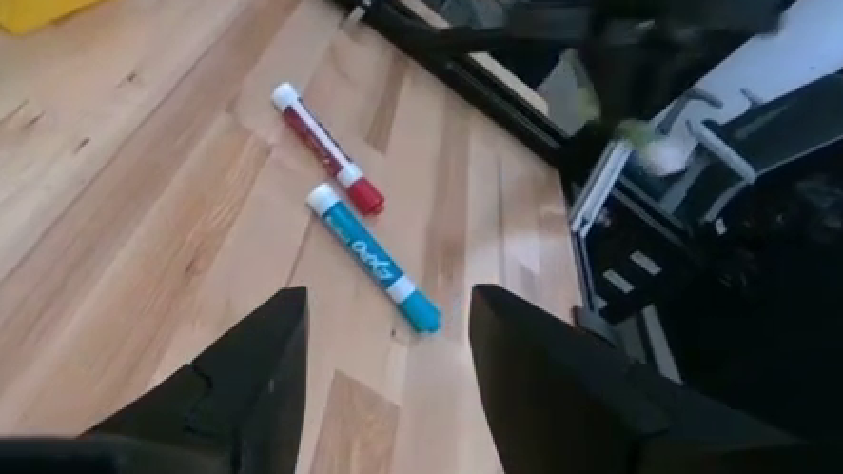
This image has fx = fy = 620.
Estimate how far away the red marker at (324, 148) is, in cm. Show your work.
Real span ≈ 12.1 cm
Endpoints: (276, 88), (377, 212)
Span in the image = √((377 − 276)² + (212 − 88)²) = 160 px
Depth = focal length × real span / span in the image = 620 × 12.1 / 160 = 46.9 cm
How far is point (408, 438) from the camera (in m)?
0.346
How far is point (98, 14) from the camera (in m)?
0.418
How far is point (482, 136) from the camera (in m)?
0.677
